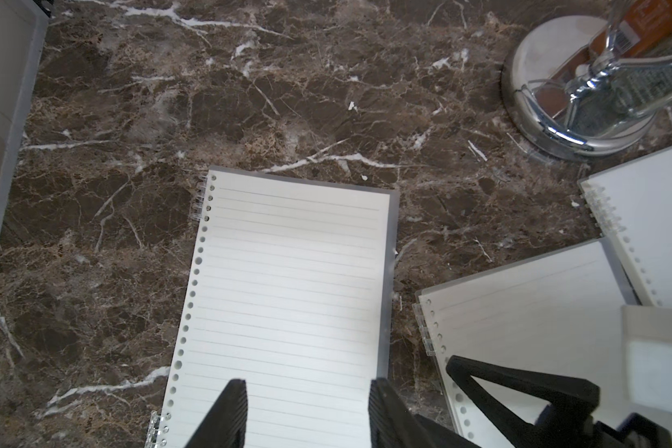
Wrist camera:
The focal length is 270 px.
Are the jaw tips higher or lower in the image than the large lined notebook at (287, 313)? lower
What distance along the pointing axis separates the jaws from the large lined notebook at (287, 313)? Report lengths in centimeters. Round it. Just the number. 13
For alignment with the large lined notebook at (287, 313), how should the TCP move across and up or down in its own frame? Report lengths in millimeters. left by 18; down by 82
